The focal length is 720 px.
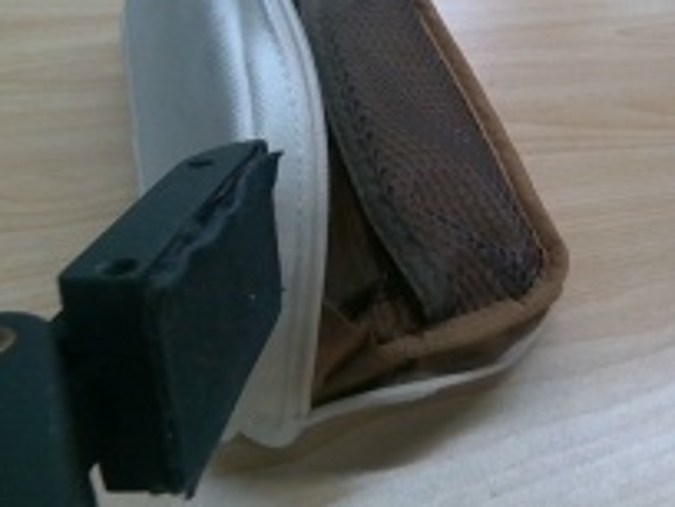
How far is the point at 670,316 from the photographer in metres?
0.244

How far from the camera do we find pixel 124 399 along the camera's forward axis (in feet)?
0.260

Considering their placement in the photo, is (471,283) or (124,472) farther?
(471,283)

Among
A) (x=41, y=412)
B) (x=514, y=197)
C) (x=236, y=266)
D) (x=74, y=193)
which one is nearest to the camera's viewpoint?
(x=41, y=412)

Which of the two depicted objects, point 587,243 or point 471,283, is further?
point 587,243

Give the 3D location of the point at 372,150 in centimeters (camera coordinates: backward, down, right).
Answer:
(-22.3, -3.2, 1.1)

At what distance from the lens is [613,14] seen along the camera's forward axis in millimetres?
359

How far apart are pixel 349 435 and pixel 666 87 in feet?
0.745

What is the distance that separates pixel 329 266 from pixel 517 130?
0.451ft

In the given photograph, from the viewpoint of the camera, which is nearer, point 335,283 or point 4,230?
point 335,283

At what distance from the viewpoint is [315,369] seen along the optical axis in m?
0.197

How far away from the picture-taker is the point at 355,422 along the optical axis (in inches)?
8.93

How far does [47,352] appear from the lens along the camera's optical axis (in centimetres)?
7.4

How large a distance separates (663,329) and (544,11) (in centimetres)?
19.5

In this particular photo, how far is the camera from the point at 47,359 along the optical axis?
2.88 inches

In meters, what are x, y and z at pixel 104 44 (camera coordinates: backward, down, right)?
(-0.339, -0.094, -0.101)

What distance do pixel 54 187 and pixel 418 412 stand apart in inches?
6.26

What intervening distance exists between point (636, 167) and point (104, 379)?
0.264 metres

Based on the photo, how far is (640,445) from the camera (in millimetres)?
217

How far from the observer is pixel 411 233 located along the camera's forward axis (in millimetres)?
210

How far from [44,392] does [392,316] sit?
5.48 inches

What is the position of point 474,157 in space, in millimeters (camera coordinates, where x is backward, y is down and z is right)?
(-232, -32, 46)

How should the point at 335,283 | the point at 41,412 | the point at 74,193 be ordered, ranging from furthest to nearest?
1. the point at 74,193
2. the point at 335,283
3. the point at 41,412
